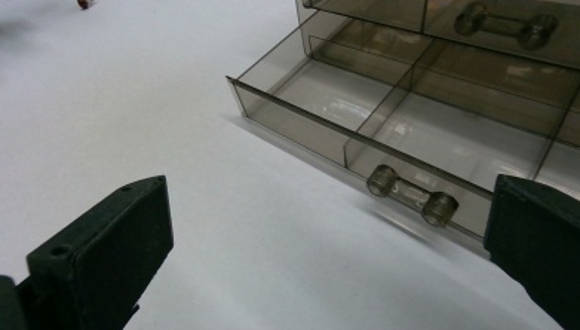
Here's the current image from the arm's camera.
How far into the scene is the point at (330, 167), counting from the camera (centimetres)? It's roughly 16.4 centimetres from the lens.
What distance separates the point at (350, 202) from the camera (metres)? Looks like 0.148 metres.
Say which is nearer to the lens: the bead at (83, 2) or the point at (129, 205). It looks like the point at (129, 205) is nearer.
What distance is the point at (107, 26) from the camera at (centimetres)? It's 32.4 centimetres away.
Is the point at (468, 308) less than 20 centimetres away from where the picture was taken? Yes
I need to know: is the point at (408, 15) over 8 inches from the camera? No
